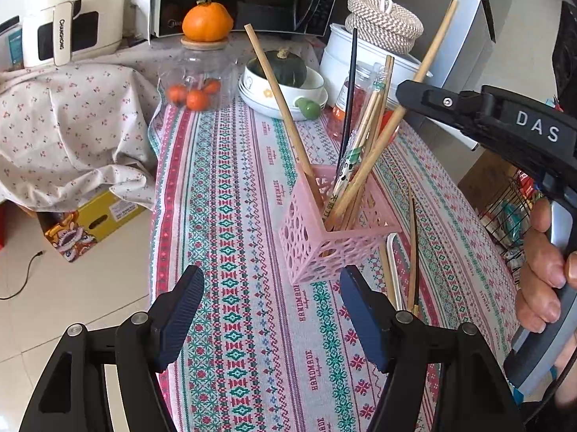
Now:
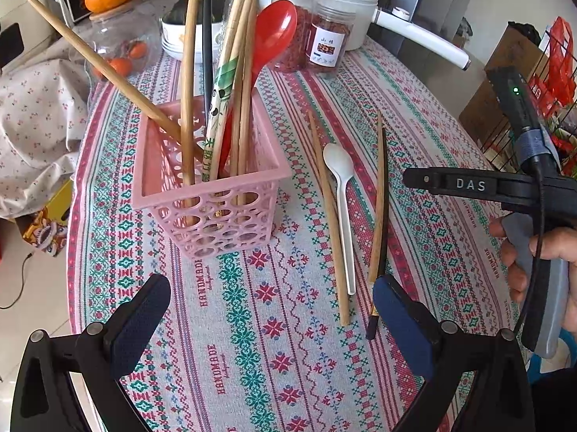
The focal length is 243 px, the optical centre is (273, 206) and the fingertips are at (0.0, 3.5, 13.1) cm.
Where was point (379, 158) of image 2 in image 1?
[411, 222]
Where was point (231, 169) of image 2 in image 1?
[344, 223]
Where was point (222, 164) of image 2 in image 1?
[340, 218]
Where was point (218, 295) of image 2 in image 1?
[313, 312]
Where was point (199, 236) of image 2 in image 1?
[320, 265]
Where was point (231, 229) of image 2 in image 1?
[341, 262]
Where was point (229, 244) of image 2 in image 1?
[327, 273]
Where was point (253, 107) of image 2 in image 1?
[369, 182]
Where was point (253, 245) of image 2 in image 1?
[337, 277]
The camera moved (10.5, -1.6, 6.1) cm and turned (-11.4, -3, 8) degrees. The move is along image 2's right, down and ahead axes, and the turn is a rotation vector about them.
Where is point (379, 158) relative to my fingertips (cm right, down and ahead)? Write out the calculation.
In image 1: (411, 222)
Lens distortion: too large to triangulate
Depth by eye ≈ 25.0 cm
Right of the camera ≈ 11.9 cm
Down from the camera ≈ -5.4 cm
From the fingertips = (right, down, depth) − fingertips = (11.9, -5.4, 25.0) − (0.0, 3.5, 13.1) = (11.9, -8.9, 11.9) cm
Would closing now pinch that exact spot? no
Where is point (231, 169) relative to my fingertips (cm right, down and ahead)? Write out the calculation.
In image 1: (344, 223)
Lens distortion: small
Without the rotation = (344, 223) rotated by (11.4, 3, -8) degrees = (357, 163)
Disparity in x = 357 − 231 = 126 px
Pixels from centre = 357 − 273 = 84 px
Depth = (focal length × move right − pixels from centre × move ahead) ÷ disparity = (243 × 10.5 − 84 × 6.1) ÷ 126 = (2551.5 − 512.4) ÷ 126 = 2039.1 ÷ 126 = 16.2 cm
Right of the camera = (x − centre x) × depth ÷ focal length = (231 − 273) × 16.2 ÷ 243 = -2.8 cm
Down from the camera = (y − centre y) × depth ÷ focal length = (169 − 206) × 16.2 ÷ 243 = -2.5 cm
From the fingertips = (right, down, depth) − fingertips = (-2.8, -2.5, 16.2) − (0.0, 3.5, 13.1) = (-2.8, -6.0, 3.1) cm
Would closing now pinch that exact spot? no
